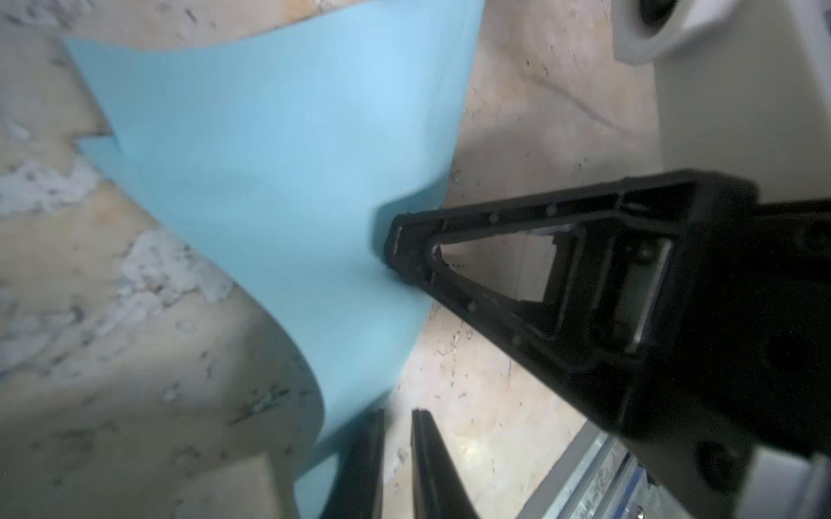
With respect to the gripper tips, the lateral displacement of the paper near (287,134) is 3.1 centimeters to the left.
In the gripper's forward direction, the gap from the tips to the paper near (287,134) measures 2.1 centimeters.
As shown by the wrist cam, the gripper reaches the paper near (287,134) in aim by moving up.
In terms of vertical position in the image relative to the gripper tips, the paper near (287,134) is further up.
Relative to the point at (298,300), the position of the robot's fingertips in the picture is lower.
